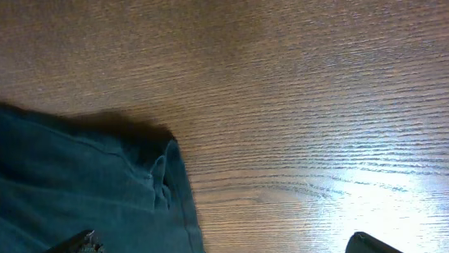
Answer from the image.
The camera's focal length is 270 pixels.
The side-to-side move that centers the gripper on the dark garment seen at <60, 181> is 13.1 cm left.
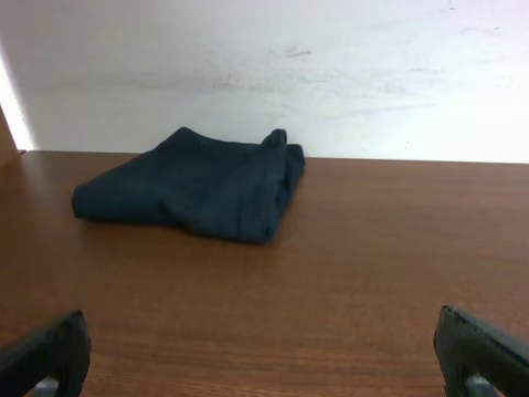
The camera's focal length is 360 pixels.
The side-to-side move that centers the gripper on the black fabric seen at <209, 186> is 7.4 cm left.
